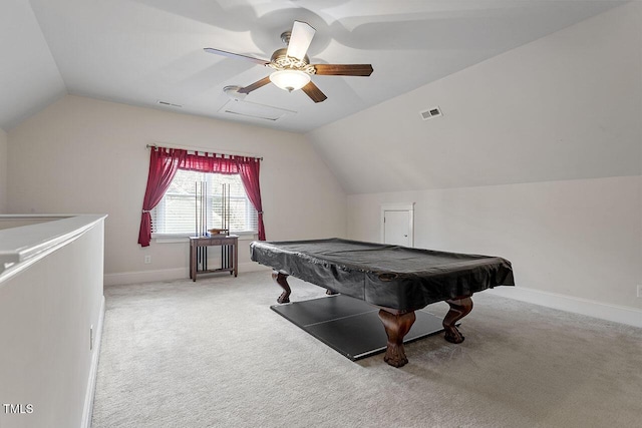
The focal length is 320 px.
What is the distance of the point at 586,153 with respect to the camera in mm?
3318

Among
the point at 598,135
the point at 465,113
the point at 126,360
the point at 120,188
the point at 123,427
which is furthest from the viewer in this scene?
the point at 120,188

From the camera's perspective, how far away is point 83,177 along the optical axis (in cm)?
430

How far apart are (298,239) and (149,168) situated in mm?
2762

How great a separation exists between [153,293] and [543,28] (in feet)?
15.9

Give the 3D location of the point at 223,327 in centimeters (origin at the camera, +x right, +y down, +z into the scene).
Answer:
(-89, 103, 292)

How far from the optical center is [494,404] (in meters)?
1.79

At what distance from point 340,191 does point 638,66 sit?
4811 millimetres

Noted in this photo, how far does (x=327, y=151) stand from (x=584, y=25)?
4.14 metres

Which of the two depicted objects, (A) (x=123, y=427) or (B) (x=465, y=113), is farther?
(B) (x=465, y=113)

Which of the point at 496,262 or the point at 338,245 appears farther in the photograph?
the point at 338,245

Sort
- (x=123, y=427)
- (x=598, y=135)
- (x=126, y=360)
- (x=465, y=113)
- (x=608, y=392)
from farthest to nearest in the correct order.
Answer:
(x=465, y=113), (x=598, y=135), (x=126, y=360), (x=608, y=392), (x=123, y=427)

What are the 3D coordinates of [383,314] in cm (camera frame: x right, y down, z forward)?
(45, 71, 229)

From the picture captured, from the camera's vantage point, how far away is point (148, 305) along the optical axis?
3555 millimetres

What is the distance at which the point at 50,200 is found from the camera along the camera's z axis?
4.11 m

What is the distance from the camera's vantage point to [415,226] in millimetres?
5375

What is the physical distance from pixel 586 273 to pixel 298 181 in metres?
4.44

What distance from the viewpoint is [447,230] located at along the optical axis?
4.91 m

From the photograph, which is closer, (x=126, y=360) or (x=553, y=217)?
(x=126, y=360)

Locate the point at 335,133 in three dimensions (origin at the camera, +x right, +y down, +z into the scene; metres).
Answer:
(0.25, -1.39, 5.57)

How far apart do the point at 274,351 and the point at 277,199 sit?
147 inches

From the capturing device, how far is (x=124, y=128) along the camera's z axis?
4.56 meters

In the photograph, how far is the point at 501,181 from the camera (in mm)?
4242
